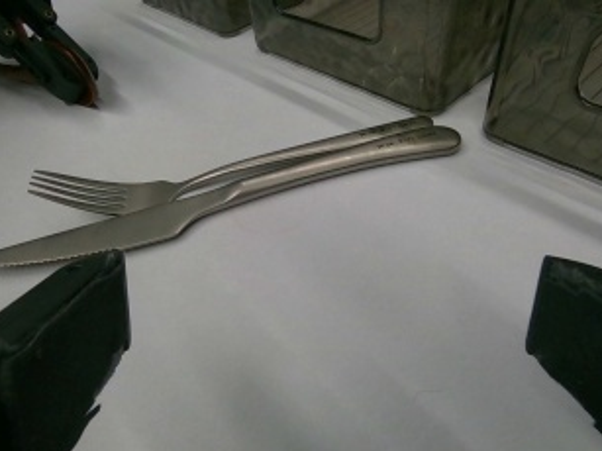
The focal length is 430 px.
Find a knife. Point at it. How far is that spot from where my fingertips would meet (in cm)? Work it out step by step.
Where the fingertips would meet: at (317, 260), depth ≈ 11.2 cm
Knife: at (155, 224), depth ≈ 18.9 cm
Forward = object depth - fingertip depth = 18.9 - 11.2 = 7.7 cm
Right of the fingertips ≈ -6.6 cm
Down from the fingertips ≈ -1.1 cm
Distance = sqrt(forward^2 + right^2 + down^2) = sqrt(7.7^2 + (-6.6)^2 + (-1.1)^2) = 10.2 cm
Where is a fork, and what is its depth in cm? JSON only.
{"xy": [112, 199], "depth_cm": 20.5}
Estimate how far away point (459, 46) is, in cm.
20.0
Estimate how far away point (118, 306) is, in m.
0.079
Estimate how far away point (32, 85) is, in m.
0.318
